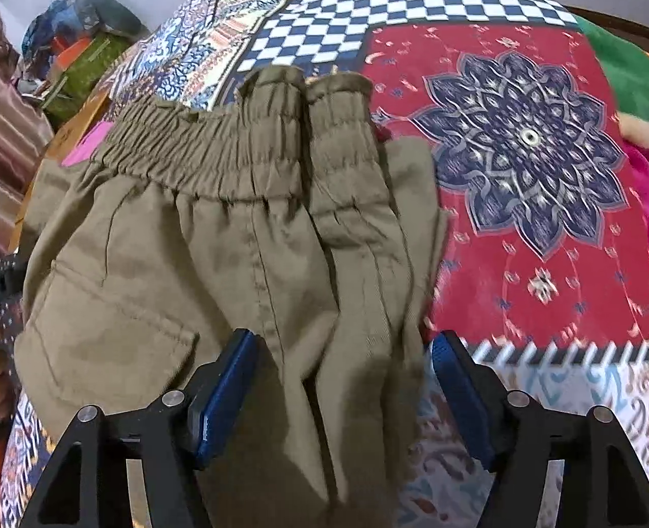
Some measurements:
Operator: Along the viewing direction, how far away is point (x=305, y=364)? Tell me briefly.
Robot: Approximately 10.6 cm.
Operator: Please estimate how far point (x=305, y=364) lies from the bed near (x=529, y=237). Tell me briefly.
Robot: 10.6 cm
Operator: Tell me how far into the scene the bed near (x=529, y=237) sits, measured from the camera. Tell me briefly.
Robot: 11.5 cm or so.
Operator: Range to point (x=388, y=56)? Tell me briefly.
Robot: 16.2 cm from the camera.
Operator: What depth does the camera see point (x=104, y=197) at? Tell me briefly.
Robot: Looks like 13.2 cm.
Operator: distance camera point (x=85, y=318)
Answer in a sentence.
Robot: The camera is 11.3 cm from point (x=85, y=318).
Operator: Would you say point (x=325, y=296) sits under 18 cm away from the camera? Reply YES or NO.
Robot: YES.
